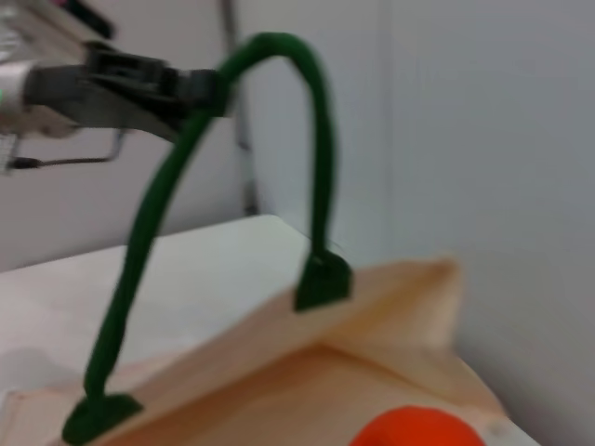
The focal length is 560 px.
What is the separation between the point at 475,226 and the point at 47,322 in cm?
49.3

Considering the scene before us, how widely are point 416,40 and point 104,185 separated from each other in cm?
52.1

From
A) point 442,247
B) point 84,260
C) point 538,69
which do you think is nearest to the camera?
point 538,69

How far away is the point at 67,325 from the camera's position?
659mm

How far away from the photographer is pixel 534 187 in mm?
437

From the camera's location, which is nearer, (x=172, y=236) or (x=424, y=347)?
(x=424, y=347)

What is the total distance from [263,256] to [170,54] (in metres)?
0.331

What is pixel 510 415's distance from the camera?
20.43 inches

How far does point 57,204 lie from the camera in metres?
0.807

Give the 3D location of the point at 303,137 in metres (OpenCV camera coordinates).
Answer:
(0.000, -0.120, 0.781)

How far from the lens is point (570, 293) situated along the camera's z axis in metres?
0.430

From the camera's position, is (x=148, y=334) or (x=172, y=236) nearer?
(x=148, y=334)

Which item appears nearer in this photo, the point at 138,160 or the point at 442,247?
the point at 442,247

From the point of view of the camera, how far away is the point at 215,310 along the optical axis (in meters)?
0.679

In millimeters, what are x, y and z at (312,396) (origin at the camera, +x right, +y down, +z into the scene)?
(8, 153, 503)

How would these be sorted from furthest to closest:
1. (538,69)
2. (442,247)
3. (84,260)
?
(84,260)
(442,247)
(538,69)

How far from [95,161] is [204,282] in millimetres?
246

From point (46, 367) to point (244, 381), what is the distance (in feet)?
0.708

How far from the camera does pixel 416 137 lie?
554mm

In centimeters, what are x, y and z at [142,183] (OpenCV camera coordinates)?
(-24.7, -6.3, 86.5)

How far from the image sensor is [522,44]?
1.356 ft

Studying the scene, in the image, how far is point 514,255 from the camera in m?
0.474

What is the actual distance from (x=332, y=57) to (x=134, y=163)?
362mm
